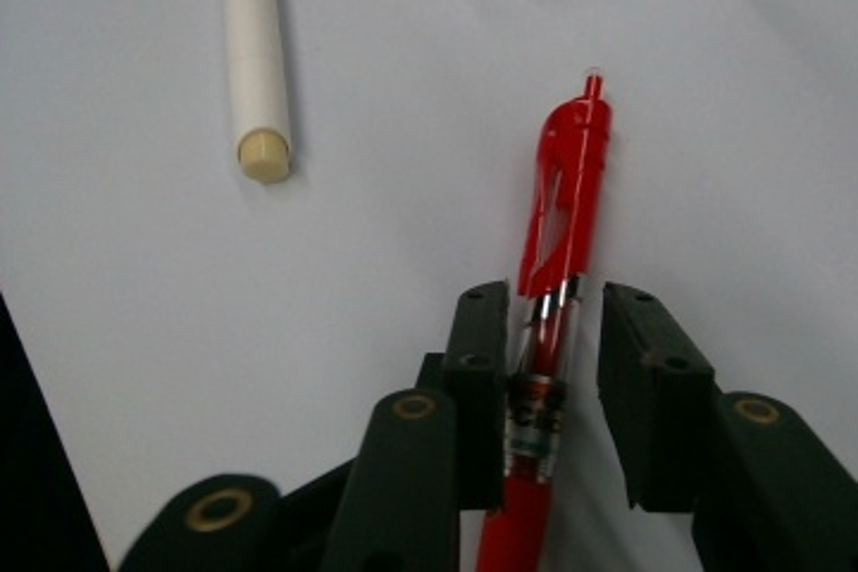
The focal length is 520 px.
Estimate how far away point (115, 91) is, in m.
0.136
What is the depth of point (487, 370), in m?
0.069
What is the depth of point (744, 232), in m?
0.122
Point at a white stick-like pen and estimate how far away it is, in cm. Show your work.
Pixel: (263, 139)
Opposite edges: (232, 92), (284, 89)
Apparent size = sqrt((284 - 232)^2 + (92 - 89)^2) = 52 px
Actual size ≈ 1.2 cm
Depth = focal length * actual size / apparent size = 520 * 1.2 / 52 = 12.0 cm
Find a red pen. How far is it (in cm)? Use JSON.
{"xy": [575, 129], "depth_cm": 12.0}
